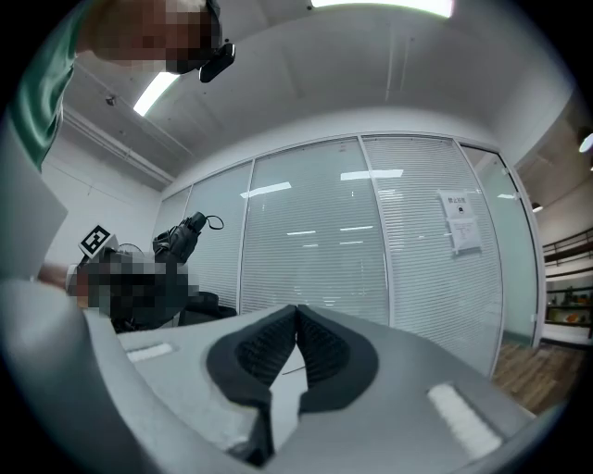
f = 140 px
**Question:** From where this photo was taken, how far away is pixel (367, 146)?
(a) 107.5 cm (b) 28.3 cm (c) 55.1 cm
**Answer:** a

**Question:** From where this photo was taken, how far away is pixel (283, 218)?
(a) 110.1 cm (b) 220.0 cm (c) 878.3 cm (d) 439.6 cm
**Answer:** a

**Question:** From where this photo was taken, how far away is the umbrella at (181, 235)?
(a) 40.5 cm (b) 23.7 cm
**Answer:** b

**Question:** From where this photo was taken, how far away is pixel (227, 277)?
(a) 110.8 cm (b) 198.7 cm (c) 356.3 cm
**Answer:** a

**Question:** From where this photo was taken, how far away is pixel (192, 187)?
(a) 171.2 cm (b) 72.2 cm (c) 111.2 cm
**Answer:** a

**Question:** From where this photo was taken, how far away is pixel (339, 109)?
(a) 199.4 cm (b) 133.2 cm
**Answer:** b

